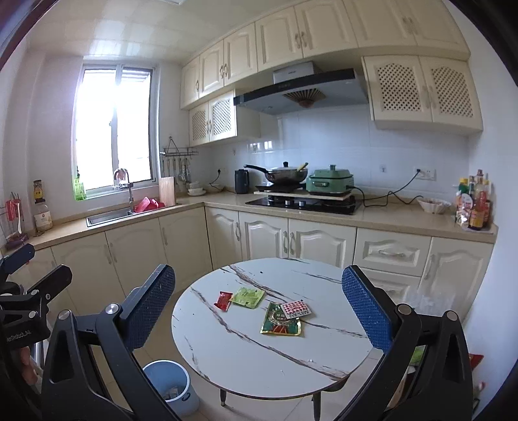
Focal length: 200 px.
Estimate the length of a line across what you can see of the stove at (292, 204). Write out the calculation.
Actual size ≈ 65.7 cm
Opposite edges: (255, 205), (355, 204)
Size in the image = √((355 − 255)² + (205 − 204)²) = 100 px
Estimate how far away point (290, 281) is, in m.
0.602
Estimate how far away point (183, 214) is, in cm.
149.3
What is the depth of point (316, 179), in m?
1.090
